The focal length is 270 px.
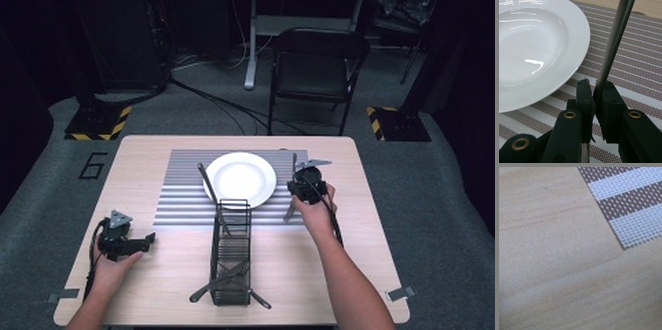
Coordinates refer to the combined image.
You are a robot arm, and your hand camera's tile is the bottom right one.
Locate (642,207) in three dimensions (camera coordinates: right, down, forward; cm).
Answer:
(2.8, -1.9, 12.7)

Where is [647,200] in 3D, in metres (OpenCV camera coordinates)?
(0.031, -0.023, 0.129)

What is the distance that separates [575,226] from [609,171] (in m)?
0.036

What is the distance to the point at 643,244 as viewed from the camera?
0.388ft

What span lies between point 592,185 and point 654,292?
57 mm

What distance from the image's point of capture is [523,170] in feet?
0.435

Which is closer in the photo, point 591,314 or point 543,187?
point 591,314

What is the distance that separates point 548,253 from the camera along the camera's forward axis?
0.113m

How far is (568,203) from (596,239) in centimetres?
2.3

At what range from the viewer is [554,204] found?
0.408 feet

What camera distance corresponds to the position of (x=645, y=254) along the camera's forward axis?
0.116 m

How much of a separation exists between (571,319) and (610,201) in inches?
2.27

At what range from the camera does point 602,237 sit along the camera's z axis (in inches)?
4.66

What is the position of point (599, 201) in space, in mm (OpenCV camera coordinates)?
(8, -22, 127)

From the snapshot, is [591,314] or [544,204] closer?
[591,314]

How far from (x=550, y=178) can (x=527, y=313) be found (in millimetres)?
66

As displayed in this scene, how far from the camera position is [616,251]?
11.6 centimetres

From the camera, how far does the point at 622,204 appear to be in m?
0.127

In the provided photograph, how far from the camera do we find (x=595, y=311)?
103 mm

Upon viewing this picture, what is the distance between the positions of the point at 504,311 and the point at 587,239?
4.6cm
